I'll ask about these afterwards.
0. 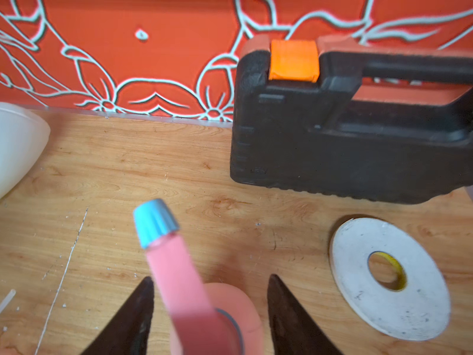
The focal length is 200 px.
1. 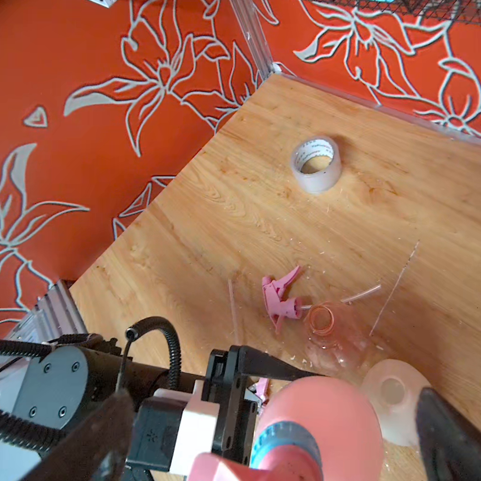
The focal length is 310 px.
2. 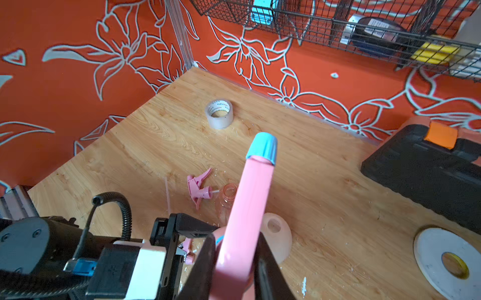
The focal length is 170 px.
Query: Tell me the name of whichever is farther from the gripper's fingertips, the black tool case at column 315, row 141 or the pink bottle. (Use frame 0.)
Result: The black tool case
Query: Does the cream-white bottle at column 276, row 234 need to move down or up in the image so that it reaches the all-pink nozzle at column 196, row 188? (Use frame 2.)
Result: Up
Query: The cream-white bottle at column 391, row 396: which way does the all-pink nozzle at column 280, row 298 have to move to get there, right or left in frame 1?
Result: Right
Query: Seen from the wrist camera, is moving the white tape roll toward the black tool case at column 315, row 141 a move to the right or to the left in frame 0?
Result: Left
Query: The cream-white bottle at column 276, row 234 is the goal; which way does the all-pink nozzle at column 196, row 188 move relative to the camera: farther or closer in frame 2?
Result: Closer
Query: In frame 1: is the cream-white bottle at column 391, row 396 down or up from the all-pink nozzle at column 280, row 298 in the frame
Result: Down
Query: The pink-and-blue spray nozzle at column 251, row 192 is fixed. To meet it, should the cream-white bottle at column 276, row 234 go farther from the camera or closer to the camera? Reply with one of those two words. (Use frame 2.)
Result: Closer
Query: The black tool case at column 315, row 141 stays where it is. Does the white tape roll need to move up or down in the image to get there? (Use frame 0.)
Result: Up
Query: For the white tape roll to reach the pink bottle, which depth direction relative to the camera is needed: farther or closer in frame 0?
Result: Closer
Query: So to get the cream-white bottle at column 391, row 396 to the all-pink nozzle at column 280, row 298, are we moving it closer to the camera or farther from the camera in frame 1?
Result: Farther
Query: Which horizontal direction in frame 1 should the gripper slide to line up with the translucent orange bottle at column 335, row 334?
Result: Right
